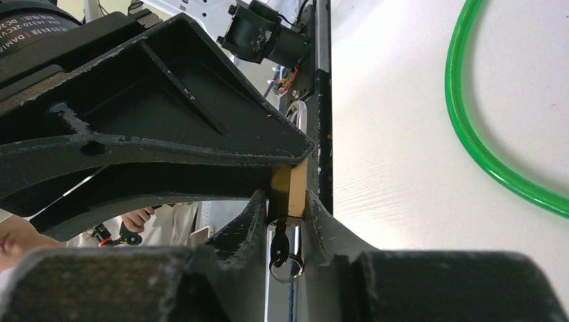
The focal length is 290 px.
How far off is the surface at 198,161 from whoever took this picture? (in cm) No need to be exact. 11 centimetres
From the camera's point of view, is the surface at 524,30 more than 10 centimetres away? yep
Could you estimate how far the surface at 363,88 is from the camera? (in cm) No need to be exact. 37 centimetres
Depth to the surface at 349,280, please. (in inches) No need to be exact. 2 inches
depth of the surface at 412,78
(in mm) 307 millimetres
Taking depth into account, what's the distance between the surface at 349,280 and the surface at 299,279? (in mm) 368 millimetres
